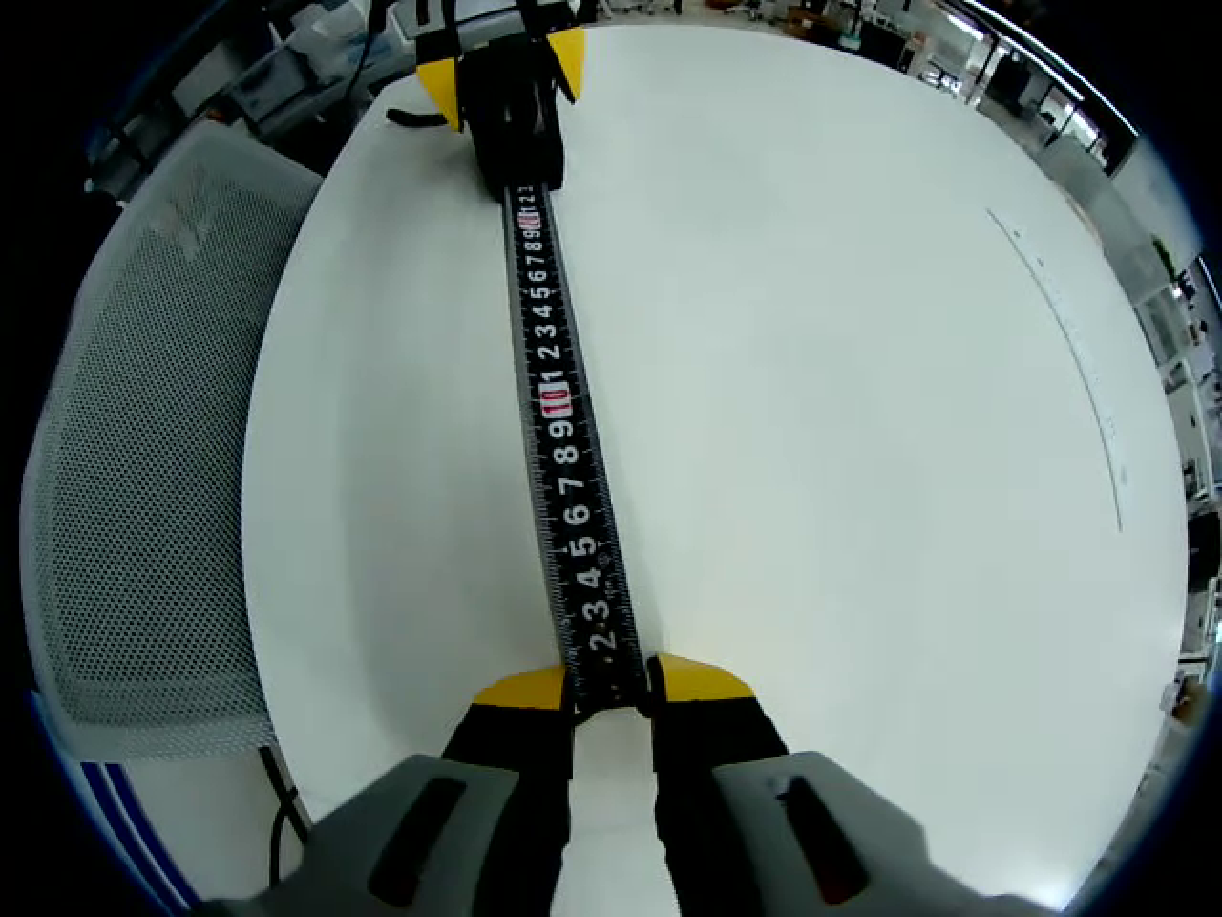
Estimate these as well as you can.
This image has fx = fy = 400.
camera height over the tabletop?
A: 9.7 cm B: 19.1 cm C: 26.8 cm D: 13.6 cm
D: 13.6 cm
